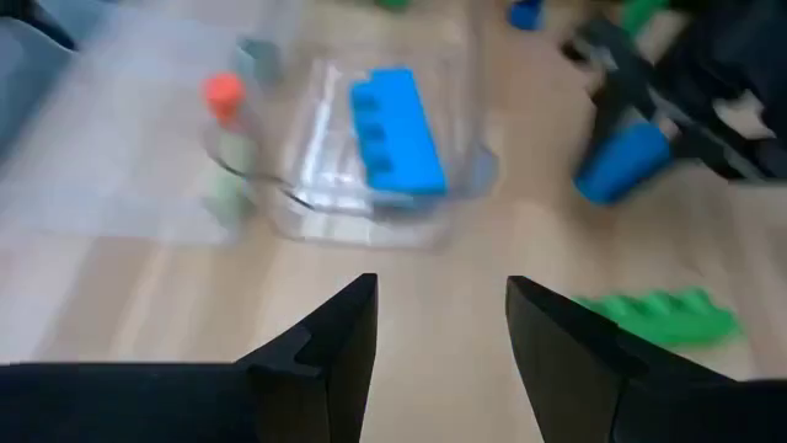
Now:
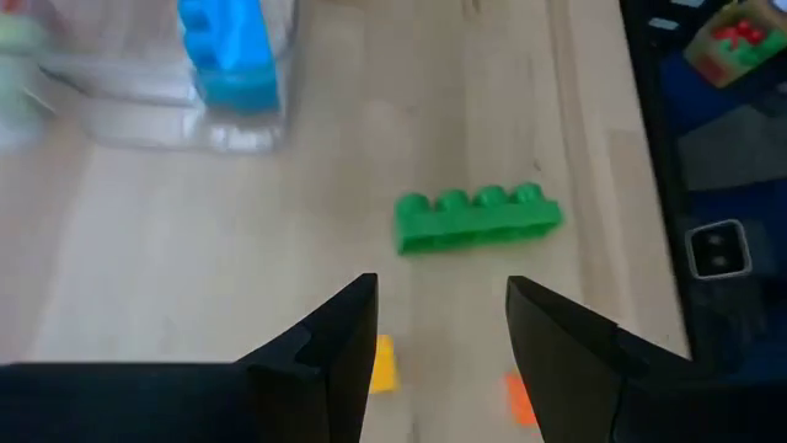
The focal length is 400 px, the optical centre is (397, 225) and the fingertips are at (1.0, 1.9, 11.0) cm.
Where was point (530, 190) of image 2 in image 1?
[697, 296]
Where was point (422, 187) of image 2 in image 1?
[577, 289]
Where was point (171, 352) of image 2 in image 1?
out of view
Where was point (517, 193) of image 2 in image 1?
[682, 299]
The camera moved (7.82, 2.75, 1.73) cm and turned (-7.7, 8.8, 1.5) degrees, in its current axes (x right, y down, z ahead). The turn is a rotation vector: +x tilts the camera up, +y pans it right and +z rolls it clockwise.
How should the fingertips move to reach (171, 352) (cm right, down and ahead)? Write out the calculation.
In image 1: out of view, so can't triangulate
Estimated depth ≈ 25.2 cm
Right of the camera ≈ -14.4 cm
Down from the camera ≈ 8.1 cm
Offset = (right, down, depth) - fingertips = (-14.4, 8.1, 25.2) - (1.0, 1.9, 11.0) = (-15.4, 6.2, 14.2) cm
Between the fingers? no
